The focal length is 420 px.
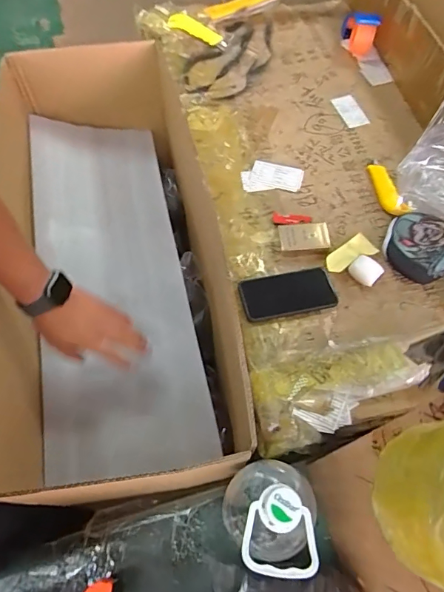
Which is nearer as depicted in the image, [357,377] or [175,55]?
[357,377]

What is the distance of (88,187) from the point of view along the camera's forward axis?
0.879 meters

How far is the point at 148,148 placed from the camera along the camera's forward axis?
0.976 metres

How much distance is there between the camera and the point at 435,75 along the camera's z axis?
2.883ft

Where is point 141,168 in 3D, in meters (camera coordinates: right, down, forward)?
(-0.180, -0.287, 0.947)

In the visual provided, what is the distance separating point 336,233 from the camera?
2.586 feet

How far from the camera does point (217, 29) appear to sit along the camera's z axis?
1.047 metres

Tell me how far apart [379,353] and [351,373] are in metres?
0.059

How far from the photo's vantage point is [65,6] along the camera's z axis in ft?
4.362

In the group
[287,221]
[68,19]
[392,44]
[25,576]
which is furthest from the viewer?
[68,19]

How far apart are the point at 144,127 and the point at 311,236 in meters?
0.485

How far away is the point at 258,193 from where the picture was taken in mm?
837

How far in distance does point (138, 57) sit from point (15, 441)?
2.378 feet

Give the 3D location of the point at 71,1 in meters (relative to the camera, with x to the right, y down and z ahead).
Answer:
(-0.474, -0.925, 1.326)

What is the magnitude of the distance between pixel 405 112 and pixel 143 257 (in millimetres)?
671

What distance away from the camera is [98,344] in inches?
25.25

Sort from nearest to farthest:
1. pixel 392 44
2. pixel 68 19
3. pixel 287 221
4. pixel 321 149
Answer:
pixel 287 221 → pixel 321 149 → pixel 392 44 → pixel 68 19

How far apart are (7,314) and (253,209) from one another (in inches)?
18.38

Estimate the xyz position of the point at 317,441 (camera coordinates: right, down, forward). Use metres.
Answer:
(0.144, 0.218, 0.633)

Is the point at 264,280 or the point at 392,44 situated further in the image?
the point at 392,44

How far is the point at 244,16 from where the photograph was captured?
1.033 meters

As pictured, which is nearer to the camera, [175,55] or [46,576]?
[46,576]

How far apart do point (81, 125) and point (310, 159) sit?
51.1 centimetres
